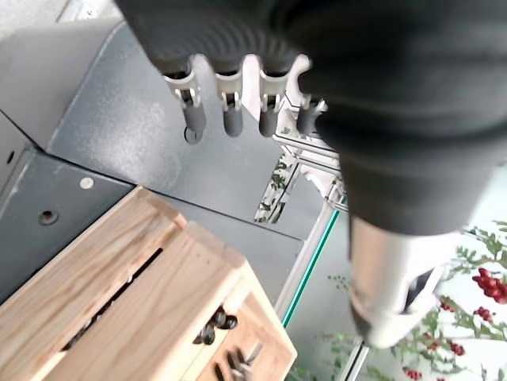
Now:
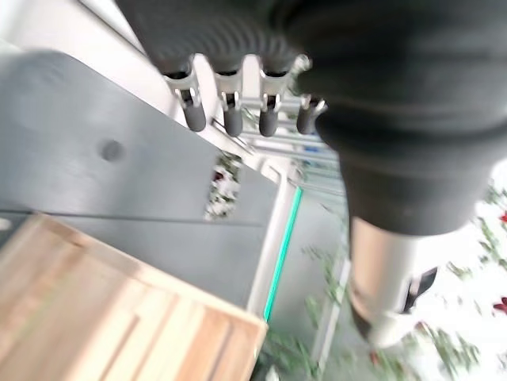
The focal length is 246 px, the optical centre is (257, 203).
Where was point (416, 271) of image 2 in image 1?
on the gripper
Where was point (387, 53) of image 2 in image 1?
on the gripper
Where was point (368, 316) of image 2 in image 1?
on the gripper
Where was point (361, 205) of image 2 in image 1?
on the gripper
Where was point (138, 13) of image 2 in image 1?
on the gripper
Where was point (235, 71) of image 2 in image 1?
on the gripper
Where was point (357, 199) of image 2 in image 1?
on the gripper
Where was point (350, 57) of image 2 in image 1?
on the gripper
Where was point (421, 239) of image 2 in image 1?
on the gripper
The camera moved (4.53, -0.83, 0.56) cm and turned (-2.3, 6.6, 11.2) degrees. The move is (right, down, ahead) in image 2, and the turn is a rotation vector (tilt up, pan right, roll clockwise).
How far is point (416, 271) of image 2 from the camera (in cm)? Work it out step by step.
Same point in image 1: it moves with the camera, so can't triangulate
Depth ≈ 6.9 cm
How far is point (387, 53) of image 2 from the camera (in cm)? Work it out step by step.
Same point in image 1: it moves with the camera, so can't triangulate
Depth ≈ 4.6 cm
